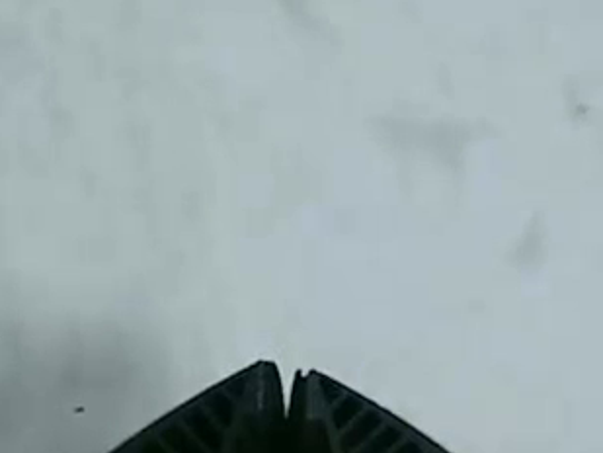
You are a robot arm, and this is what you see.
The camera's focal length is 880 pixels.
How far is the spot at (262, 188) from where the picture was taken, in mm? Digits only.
141
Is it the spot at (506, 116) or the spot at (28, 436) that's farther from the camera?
spot at (506, 116)
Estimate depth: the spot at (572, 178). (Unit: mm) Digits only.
159
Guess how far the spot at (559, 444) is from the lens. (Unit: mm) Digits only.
148
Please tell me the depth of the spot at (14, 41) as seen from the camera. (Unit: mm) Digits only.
134
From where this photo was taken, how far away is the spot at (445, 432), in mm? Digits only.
143
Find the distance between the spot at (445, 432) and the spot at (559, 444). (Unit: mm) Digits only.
21
